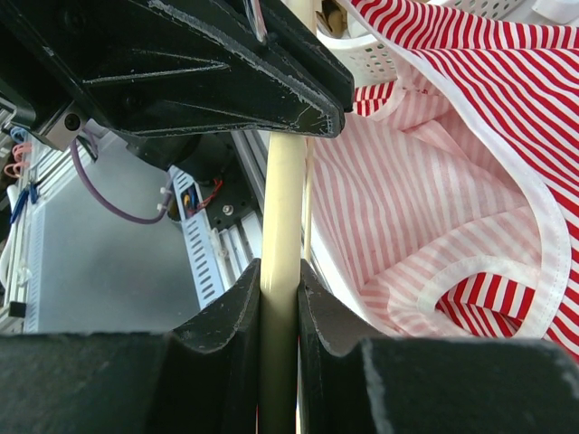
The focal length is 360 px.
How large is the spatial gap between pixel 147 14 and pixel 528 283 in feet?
0.766

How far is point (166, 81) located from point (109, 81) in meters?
0.018

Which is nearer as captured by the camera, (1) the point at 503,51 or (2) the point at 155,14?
(2) the point at 155,14

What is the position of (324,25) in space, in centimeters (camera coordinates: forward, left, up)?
(40.3, -4.0, 22.3)

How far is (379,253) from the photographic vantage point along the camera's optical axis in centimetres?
27.2

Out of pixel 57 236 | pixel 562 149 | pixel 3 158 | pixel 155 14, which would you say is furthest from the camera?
pixel 3 158

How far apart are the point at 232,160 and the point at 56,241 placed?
44.4cm

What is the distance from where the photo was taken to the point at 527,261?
20.8 cm

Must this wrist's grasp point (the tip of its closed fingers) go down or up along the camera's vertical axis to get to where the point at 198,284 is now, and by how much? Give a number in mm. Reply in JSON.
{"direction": "down", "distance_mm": 58}

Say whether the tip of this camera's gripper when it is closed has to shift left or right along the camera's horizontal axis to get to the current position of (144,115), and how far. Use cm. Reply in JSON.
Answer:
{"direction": "left", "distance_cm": 4.9}

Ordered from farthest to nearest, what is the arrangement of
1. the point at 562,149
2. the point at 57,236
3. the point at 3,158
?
the point at 3,158 > the point at 57,236 > the point at 562,149

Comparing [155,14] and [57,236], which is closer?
[155,14]

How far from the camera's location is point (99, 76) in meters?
0.112

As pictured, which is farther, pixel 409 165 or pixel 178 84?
pixel 409 165

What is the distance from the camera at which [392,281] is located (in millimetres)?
258

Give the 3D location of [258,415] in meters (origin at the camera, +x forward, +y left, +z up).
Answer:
(0.097, 0.009, -0.054)

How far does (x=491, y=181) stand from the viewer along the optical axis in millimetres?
231

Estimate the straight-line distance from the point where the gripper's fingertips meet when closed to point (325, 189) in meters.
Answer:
0.144

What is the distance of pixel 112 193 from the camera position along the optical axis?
24.53 inches

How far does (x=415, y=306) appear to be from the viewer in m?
0.240

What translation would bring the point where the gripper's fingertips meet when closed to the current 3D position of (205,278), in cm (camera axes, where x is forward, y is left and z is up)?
(27.9, 9.7, -5.0)

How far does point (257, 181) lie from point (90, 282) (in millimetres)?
339

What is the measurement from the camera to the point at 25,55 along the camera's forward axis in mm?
111

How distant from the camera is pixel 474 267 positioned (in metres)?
0.225

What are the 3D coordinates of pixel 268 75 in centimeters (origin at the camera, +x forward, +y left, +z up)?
(10.1, 0.6, 4.1)

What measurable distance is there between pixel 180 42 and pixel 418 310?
21.5cm

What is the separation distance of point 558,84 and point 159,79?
0.259 m
